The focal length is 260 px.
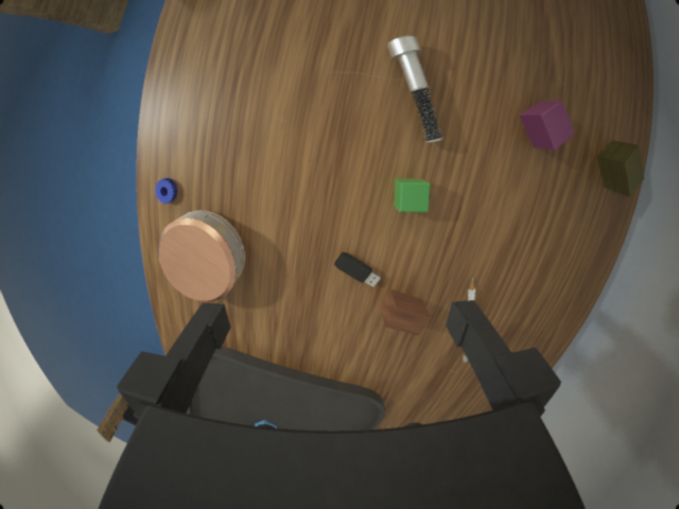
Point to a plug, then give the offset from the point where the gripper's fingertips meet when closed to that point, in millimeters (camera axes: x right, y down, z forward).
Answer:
[357, 269], offset (17, -15, 124)

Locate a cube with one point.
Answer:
(412,195)

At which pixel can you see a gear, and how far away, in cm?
(170, 188), 20.7 cm

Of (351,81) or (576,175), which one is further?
(576,175)

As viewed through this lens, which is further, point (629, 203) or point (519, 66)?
point (629, 203)

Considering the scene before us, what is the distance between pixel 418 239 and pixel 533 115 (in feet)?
0.533

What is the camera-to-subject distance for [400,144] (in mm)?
202

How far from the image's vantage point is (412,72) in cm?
16.0

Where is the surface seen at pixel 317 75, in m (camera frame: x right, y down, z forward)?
(-0.018, -0.145, 0.178)

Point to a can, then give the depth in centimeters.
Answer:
[202, 255], 20.6 centimeters

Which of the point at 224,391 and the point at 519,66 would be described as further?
the point at 224,391

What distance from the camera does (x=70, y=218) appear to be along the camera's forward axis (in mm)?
981

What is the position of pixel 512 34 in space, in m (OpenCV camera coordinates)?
(0.166, -0.211, 0.147)

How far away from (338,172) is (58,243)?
2092mm

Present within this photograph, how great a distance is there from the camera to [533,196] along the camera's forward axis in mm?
216

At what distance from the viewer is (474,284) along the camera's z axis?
0.258m

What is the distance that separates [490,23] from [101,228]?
1.691 metres

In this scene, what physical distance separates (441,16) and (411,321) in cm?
28.7

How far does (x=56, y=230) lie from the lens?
100.8cm

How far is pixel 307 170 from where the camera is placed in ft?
0.694

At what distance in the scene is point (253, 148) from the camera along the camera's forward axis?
0.666ft

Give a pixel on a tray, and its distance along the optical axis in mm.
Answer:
(280, 397), 335 mm

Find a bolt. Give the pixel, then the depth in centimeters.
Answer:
(416, 82), 16.3 centimeters
